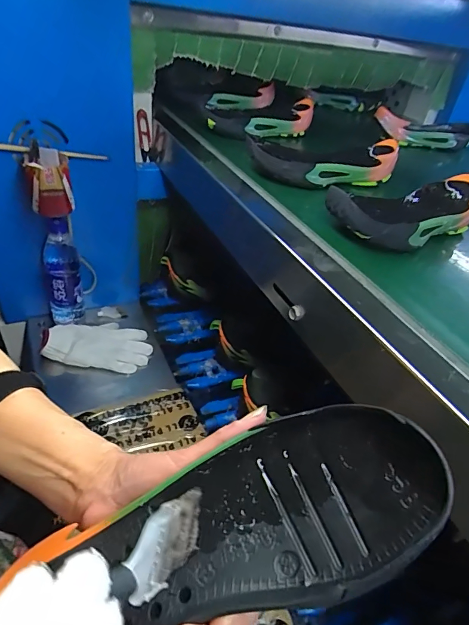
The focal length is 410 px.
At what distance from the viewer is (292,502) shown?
0.23m

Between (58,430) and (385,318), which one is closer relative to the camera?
(58,430)

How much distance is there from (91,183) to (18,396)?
0.63 m

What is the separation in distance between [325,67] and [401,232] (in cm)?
56.8

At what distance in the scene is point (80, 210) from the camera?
866 mm

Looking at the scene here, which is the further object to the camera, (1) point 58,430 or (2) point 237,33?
(2) point 237,33

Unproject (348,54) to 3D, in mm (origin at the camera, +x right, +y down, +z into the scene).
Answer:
(232, -523, 838)

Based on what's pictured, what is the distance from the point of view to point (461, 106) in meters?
1.04

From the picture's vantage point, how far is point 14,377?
0.31 meters

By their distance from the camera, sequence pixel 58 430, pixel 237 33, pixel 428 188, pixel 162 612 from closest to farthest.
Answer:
1. pixel 162 612
2. pixel 58 430
3. pixel 428 188
4. pixel 237 33

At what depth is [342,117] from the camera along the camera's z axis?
1.08m

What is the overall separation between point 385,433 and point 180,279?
0.80 m

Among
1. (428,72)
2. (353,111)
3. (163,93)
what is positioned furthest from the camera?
(353,111)

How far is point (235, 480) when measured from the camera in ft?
0.79

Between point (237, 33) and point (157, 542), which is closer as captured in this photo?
point (157, 542)

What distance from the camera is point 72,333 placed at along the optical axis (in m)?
0.78

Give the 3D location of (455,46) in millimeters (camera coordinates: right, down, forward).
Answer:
(494, -592, 917)

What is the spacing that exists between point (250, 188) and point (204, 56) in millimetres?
341

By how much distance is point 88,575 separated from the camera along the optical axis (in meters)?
0.18

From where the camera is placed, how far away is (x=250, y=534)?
222 mm

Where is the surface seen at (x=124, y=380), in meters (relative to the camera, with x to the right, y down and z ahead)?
(-0.204, 0.127, 0.753)

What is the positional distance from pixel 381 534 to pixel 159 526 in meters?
0.11

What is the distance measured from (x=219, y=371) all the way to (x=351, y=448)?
0.62m
